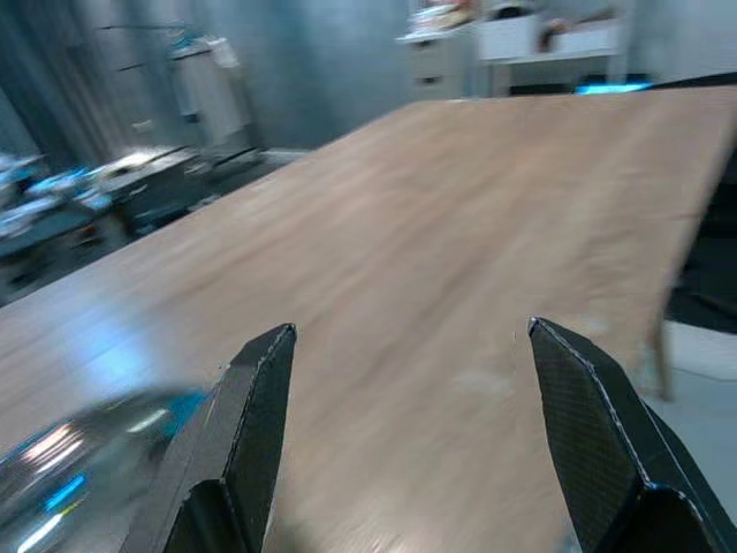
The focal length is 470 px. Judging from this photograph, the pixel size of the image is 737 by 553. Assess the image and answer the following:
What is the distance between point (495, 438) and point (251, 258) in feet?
1.228

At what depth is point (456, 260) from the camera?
46.3 cm

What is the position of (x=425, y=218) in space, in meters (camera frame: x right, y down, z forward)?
(0.063, -0.069, 0.563)

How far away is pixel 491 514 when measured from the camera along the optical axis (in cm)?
23.9

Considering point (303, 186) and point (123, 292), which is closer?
point (123, 292)

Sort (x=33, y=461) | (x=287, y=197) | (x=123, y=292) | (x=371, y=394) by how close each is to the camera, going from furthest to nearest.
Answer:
(x=287, y=197) > (x=123, y=292) > (x=371, y=394) > (x=33, y=461)

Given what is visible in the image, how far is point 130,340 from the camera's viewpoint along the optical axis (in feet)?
1.487

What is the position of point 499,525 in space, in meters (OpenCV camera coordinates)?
(0.063, 0.125, 0.233)

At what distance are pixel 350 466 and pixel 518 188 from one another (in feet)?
1.409

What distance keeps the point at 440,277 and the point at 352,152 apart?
0.492m

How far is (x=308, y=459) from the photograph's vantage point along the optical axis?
29.0cm

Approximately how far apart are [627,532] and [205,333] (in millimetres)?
417

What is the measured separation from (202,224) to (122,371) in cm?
34.1

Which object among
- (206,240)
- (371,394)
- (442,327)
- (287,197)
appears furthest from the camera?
(287,197)

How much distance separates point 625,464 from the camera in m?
0.068

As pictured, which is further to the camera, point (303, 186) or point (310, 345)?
point (303, 186)

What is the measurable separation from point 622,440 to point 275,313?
395mm

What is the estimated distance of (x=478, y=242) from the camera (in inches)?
19.20

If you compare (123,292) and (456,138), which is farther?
(456,138)

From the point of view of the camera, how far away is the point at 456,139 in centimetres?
82.6

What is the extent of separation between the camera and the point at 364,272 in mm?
479

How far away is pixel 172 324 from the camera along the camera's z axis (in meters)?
0.464

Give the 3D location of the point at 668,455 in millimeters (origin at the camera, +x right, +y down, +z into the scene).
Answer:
(42, 26, 67)
